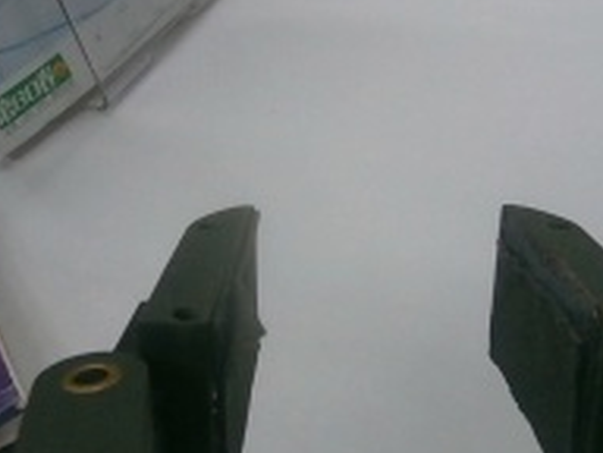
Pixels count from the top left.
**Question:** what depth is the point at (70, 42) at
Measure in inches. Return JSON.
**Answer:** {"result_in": 13.0}

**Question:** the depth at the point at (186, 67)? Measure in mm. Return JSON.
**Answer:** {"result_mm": 373}

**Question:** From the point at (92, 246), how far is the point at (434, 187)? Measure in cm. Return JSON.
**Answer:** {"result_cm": 14.1}

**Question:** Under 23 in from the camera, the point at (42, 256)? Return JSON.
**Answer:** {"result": true}

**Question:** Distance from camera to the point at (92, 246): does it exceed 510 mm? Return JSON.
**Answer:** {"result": false}

